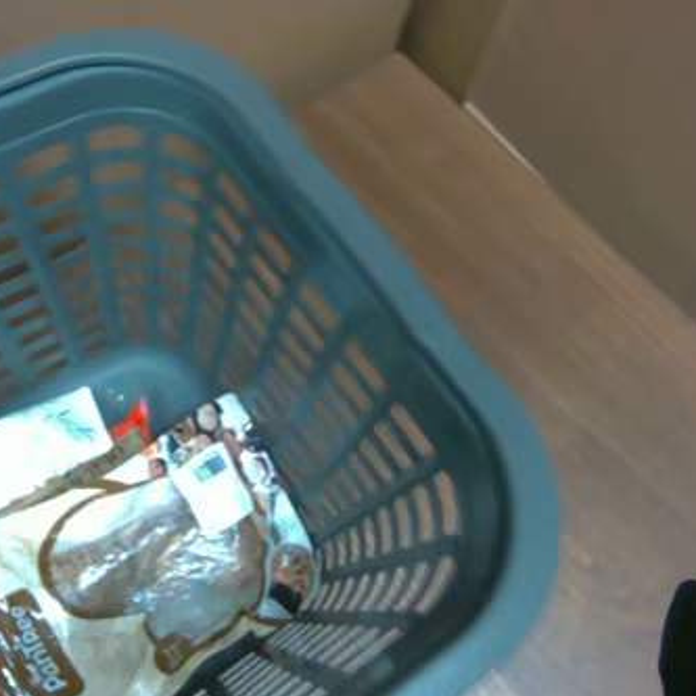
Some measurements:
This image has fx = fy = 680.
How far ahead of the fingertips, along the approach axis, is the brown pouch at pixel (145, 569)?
24.9 centimetres

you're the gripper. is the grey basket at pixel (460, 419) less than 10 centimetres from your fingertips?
nope

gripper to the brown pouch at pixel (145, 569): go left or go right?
left

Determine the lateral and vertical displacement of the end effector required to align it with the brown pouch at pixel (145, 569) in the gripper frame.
left 9.0 centimetres and down 21.5 centimetres

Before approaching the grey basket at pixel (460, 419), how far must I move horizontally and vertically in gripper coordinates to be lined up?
right 6.1 centimetres and down 4.9 centimetres

